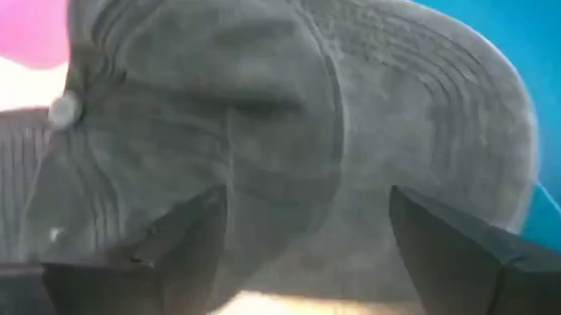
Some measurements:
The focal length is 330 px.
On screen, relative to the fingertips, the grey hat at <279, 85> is higher.
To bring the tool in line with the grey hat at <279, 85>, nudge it left.
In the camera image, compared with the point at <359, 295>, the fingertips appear higher.
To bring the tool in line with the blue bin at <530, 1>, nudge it right.
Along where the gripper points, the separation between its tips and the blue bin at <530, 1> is 15 centimetres.
